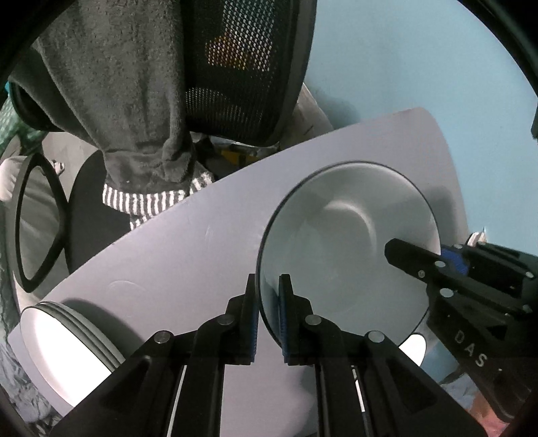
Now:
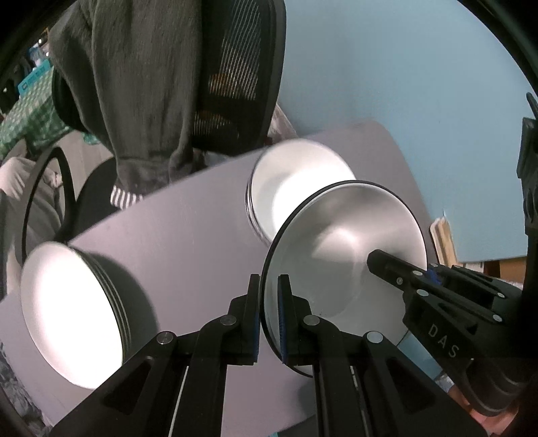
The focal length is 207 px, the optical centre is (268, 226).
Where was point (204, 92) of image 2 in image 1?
[198, 62]
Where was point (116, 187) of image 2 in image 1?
[107, 185]
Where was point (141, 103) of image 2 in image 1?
[113, 91]
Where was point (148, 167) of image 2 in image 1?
[140, 159]
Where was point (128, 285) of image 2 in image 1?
[131, 341]
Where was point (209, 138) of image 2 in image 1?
[209, 121]
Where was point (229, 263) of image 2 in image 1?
hidden
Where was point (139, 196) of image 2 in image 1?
[132, 195]
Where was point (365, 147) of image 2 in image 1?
[414, 142]
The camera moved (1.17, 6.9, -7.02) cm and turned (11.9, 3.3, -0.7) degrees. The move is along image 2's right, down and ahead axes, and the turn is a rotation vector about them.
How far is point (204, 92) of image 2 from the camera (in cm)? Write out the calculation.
Same point in image 1: (198, 62)
Lens distortion: too large to triangulate
Depth ≈ 25.7 cm
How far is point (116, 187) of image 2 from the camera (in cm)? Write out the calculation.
Same point in image 1: (107, 185)
Lens distortion: too large to triangulate
Depth ≈ 37.0 cm
